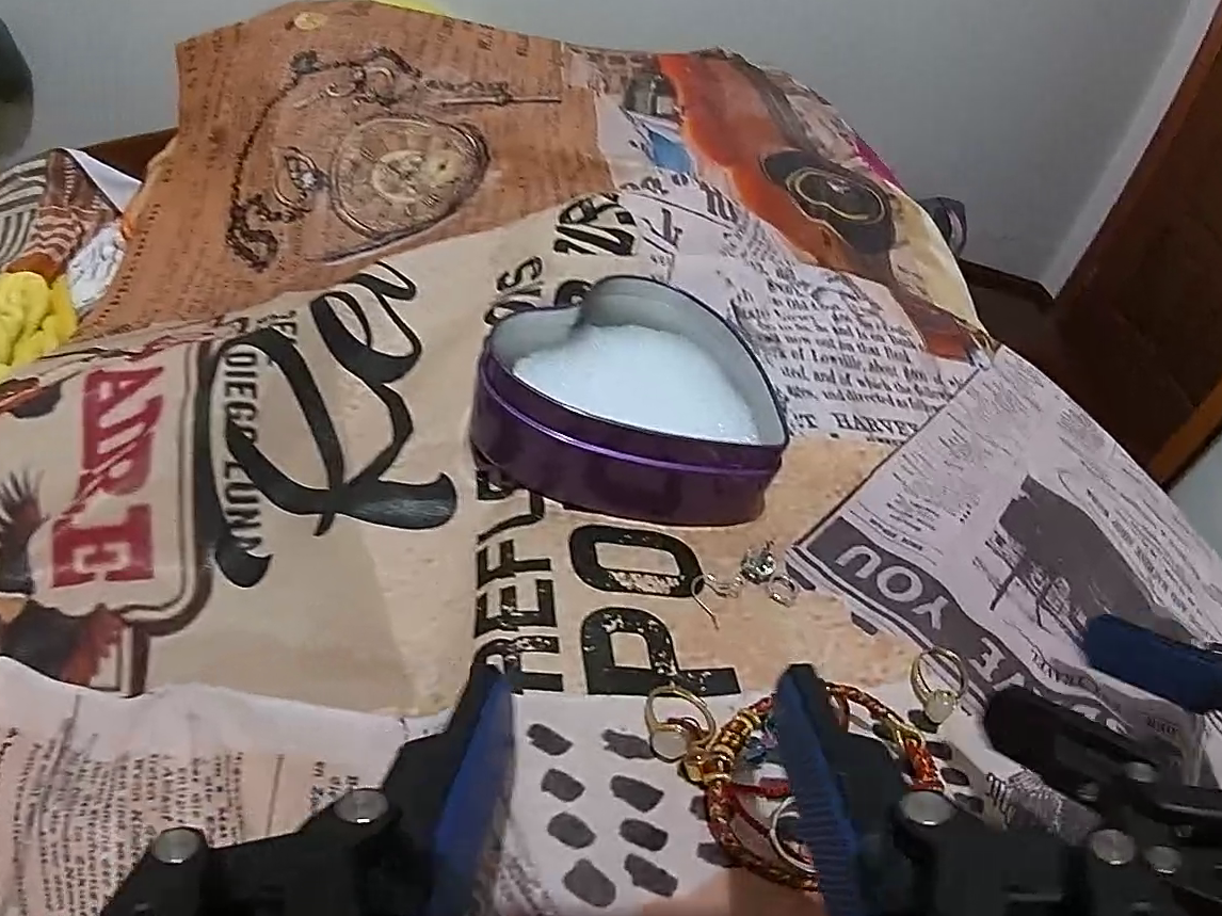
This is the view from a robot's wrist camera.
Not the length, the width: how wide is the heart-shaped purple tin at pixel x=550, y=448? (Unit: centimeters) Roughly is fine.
My estimate is 10 centimeters.
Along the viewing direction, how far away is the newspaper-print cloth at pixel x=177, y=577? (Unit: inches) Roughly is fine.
7 inches or so.
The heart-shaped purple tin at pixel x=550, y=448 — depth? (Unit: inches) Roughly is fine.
8 inches or so.
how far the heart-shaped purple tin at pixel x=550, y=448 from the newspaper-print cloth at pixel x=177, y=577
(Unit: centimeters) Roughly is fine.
It comes to 13 centimeters.
